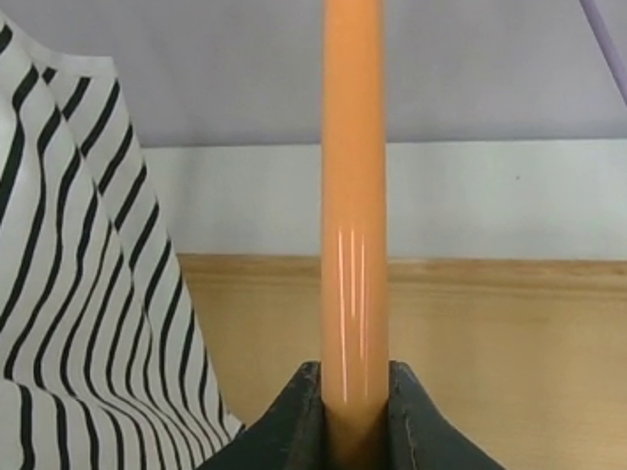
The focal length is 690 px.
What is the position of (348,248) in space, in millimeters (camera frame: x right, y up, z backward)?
(7, -3, -127)

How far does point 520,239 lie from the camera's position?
25.06 inches

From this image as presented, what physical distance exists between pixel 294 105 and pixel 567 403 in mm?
383

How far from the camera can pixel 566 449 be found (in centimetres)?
53.0

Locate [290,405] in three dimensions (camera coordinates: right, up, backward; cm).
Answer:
(-0.4, -2.9, -11.4)

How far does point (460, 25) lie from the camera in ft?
1.911

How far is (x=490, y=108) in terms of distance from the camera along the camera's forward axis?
0.663 meters

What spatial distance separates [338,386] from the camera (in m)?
0.116

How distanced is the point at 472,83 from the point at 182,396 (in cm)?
39.3

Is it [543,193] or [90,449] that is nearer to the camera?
[90,449]

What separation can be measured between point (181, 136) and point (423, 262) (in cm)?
32.8

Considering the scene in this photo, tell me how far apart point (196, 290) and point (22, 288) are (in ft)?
1.243

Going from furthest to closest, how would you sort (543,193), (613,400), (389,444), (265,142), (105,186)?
(265,142)
(543,193)
(613,400)
(105,186)
(389,444)

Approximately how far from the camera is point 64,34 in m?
0.659

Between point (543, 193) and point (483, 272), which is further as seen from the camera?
point (543, 193)

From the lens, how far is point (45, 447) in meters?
0.234

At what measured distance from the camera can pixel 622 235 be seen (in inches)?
24.23

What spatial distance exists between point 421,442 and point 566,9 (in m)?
0.536

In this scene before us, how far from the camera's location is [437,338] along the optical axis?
59.9 centimetres

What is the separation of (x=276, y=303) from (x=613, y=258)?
311mm

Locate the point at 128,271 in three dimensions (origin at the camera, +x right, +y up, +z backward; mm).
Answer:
(-102, -21, -389)

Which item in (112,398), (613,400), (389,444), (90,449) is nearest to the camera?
(389,444)

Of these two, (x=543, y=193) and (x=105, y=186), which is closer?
(x=105, y=186)
